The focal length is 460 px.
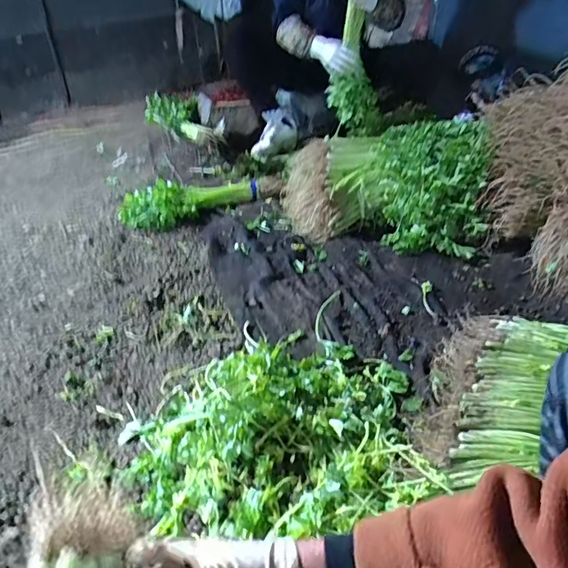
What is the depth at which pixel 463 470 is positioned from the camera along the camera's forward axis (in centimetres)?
69.4

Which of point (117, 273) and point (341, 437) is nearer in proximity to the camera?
point (341, 437)

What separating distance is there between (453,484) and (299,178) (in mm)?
1017

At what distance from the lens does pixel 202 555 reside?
0.378 meters

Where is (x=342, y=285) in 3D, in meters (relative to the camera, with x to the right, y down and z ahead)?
(0.148, 0.003, 1.159)

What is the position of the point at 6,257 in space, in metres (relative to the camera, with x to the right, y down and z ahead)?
(-0.851, -0.080, 1.416)

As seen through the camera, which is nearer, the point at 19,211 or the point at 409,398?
the point at 409,398

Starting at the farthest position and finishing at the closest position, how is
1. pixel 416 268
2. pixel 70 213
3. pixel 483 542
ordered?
pixel 70 213 > pixel 416 268 > pixel 483 542

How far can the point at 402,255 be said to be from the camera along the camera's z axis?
4.096 ft

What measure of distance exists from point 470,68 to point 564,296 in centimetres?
124.7

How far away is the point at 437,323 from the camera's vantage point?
1.029 m

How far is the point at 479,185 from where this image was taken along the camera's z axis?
1221 millimetres

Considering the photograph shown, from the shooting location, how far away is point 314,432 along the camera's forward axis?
80.5cm

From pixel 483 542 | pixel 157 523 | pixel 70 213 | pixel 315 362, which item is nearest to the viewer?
pixel 483 542

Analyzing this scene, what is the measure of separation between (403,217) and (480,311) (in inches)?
13.91

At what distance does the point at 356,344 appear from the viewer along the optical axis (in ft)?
3.331

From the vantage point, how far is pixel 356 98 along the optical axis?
5.388ft

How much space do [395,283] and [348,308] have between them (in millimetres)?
151

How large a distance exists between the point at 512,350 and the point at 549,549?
585 millimetres

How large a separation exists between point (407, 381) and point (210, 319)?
478 millimetres

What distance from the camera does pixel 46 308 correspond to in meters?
1.187

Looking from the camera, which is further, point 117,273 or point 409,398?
point 117,273

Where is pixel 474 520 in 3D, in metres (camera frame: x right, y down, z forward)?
(0.140, 0.173, 0.338)
